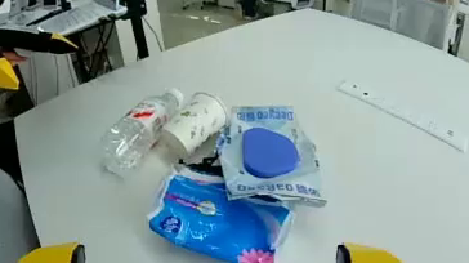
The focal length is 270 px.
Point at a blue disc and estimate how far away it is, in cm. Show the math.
Pixel: (269, 154)
Opposite edges: (242, 152), (298, 152)
Span in the image = 298 - 242 = 56 px
Actual span ≈ 7.2 cm
Distance from the camera = focal length * actual span / span in the image = 270 * 7.2 / 56 = 34.7 cm
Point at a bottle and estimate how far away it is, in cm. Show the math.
Pixel: (126, 143)
Opposite edges: (127, 114), (155, 142)
Span in the image = sqrt((155 - 127)^2 + (142 - 114)^2) = 40 px
Actual span ≈ 5.8 cm
Distance from the camera = focal length * actual span / span in the image = 270 * 5.8 / 40 = 39.1 cm
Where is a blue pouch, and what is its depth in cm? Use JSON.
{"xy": [195, 217], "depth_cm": 26.1}
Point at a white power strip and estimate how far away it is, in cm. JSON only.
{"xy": [424, 121], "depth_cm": 39.0}
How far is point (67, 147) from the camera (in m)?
0.429
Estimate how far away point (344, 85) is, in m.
0.511
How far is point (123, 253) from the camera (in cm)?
26.7
